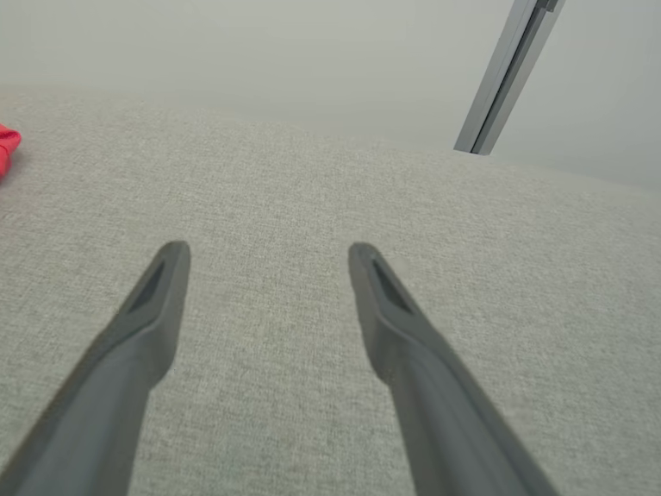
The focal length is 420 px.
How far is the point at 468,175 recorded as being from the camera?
1.203 ft

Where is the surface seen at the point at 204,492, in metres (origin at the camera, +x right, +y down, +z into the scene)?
(-0.044, 0.087, 0.148)

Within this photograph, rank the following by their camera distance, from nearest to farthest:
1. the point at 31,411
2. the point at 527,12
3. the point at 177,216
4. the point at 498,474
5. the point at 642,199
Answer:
1. the point at 498,474
2. the point at 31,411
3. the point at 177,216
4. the point at 642,199
5. the point at 527,12

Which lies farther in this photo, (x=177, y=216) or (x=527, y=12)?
(x=527, y=12)

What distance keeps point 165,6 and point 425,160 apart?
1.668 ft

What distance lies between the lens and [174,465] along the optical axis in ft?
0.499

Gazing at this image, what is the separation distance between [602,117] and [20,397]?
81.9cm

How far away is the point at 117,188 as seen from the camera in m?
0.263

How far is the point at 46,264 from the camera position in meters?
0.204

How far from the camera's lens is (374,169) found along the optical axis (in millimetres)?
344

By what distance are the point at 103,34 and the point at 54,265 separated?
613mm

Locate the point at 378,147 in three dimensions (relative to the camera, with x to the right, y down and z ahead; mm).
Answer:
(42, -89, 380)

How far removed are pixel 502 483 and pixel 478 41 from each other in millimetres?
692

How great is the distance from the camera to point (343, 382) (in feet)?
0.622

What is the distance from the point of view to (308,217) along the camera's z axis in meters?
0.274

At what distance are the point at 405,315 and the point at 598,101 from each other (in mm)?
761

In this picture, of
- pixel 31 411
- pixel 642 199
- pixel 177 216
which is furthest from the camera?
pixel 642 199

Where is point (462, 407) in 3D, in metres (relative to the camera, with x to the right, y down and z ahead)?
(0.020, 0.024, 0.068)

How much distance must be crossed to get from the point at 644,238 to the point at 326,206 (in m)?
0.243

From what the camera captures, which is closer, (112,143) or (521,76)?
(112,143)

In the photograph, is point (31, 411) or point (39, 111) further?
point (39, 111)

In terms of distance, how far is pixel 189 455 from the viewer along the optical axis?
0.156 m

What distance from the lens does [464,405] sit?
68 mm
